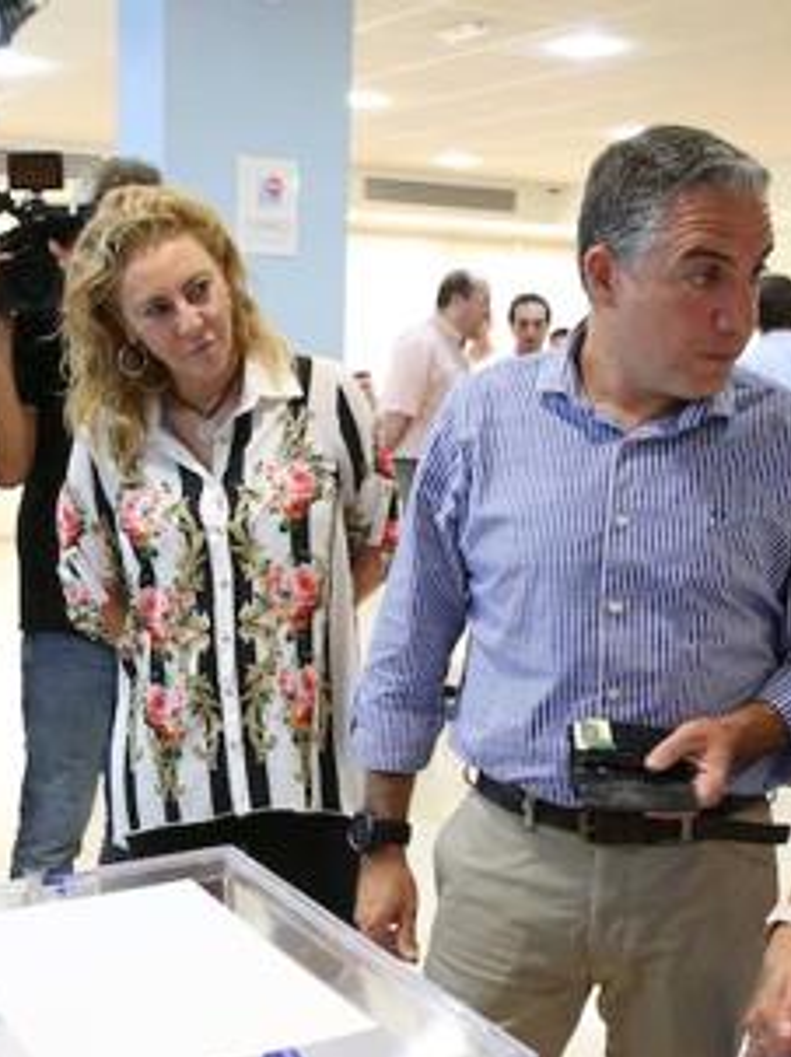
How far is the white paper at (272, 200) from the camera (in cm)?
334.6
